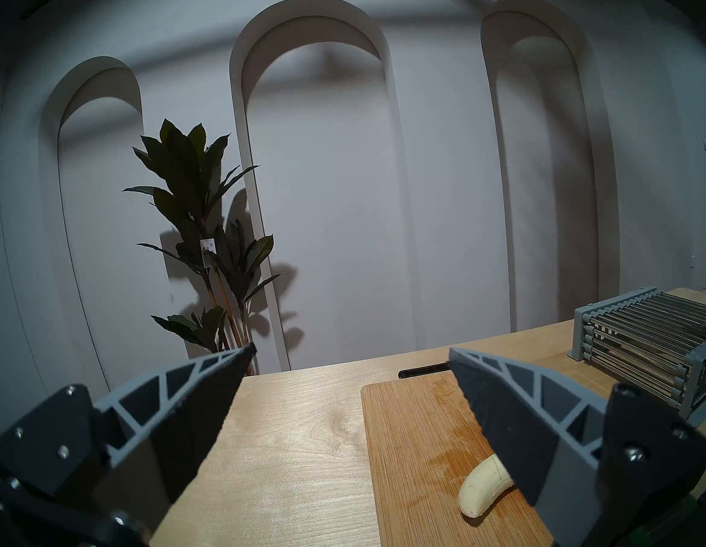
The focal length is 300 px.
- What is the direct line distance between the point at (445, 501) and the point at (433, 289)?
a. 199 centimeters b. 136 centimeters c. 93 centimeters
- b
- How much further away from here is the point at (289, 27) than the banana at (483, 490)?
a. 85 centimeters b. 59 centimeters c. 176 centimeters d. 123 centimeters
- d
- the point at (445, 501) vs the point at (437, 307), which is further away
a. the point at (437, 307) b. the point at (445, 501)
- a
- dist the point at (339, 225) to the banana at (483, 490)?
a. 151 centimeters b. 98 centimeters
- a
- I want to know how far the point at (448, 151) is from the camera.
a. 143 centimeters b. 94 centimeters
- a
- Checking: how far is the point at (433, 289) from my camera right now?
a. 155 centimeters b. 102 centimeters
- a
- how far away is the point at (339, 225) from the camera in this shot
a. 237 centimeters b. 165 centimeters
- b
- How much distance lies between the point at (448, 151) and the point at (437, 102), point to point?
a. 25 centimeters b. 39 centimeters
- a
